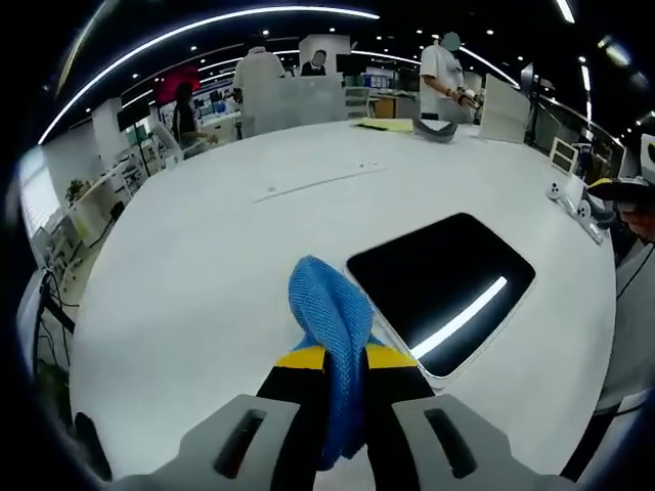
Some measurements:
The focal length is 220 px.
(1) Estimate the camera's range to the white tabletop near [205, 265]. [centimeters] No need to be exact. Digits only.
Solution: 25
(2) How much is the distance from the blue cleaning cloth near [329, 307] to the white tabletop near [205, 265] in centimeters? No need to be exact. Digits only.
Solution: 21
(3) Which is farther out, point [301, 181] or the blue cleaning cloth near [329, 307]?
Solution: point [301, 181]
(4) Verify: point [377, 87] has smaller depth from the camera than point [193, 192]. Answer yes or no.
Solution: no
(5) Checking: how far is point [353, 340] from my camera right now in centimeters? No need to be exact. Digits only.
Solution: 10
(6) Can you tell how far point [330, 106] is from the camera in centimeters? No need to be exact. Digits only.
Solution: 89
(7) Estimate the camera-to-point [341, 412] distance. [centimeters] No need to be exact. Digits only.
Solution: 8
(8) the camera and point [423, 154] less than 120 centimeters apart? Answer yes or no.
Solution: yes
